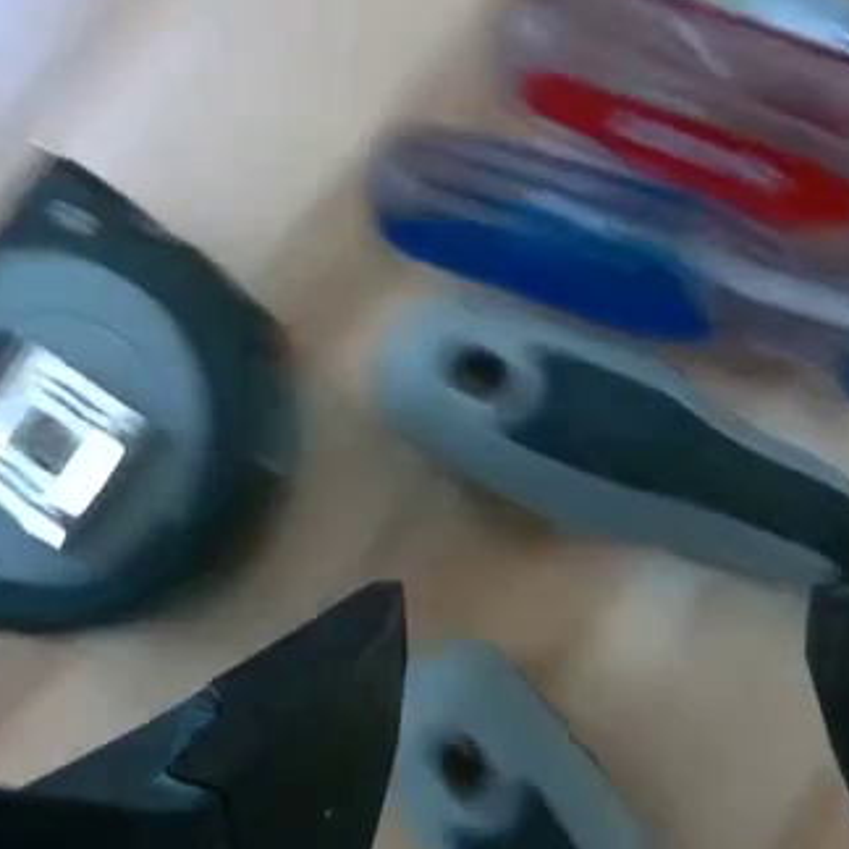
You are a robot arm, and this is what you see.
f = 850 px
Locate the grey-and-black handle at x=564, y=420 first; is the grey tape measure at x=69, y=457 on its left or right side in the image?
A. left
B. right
A
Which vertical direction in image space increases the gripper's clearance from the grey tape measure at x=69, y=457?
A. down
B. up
A
